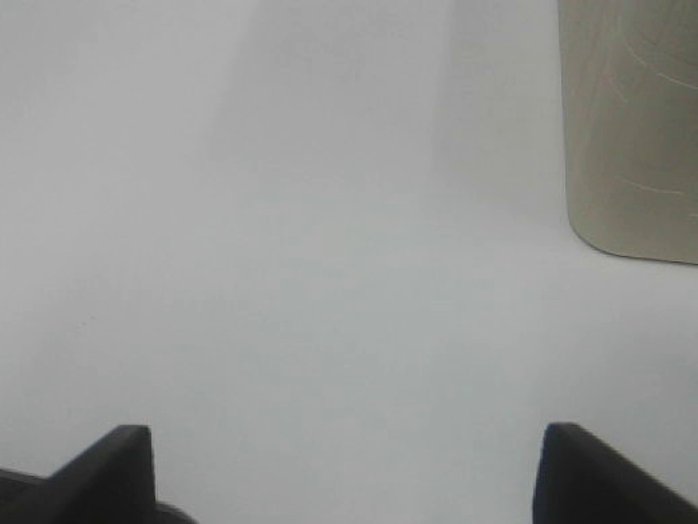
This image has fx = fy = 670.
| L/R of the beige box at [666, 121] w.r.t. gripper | right |
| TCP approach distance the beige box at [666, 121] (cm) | 22 |
